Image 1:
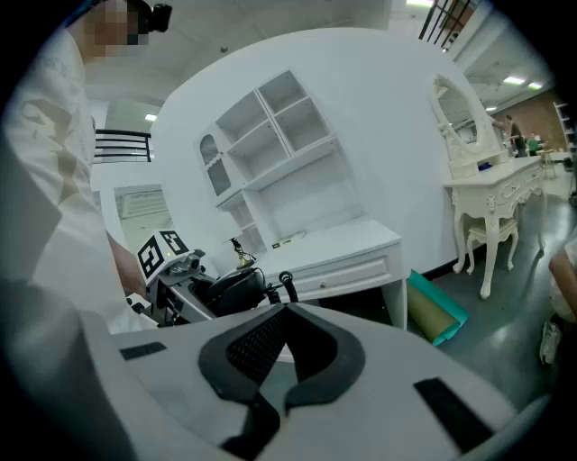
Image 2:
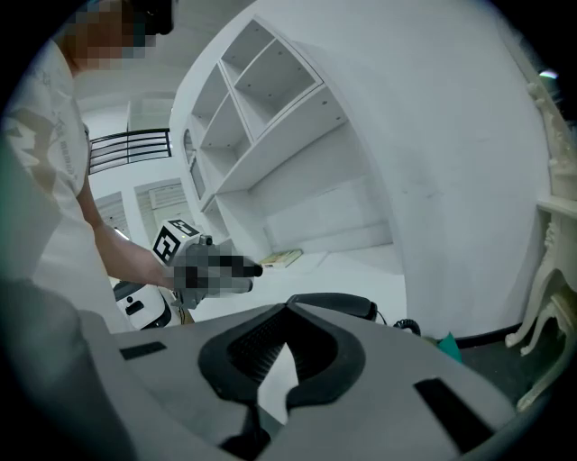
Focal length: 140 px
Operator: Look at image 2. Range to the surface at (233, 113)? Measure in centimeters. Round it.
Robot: 51
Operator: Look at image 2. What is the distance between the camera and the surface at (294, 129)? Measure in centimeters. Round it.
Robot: 38
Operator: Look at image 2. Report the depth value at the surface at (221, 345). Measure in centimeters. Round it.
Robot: 5
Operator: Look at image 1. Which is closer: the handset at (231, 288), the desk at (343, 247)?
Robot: handset
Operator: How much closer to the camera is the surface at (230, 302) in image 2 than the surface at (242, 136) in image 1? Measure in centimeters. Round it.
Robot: 52
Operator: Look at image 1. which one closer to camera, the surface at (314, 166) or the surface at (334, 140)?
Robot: surface at (334, 140)
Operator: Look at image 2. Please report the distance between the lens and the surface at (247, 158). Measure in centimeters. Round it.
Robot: 46
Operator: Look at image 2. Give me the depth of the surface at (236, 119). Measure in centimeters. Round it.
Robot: 55
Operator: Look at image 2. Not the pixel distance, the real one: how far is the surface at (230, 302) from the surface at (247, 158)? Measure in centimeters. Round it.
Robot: 57
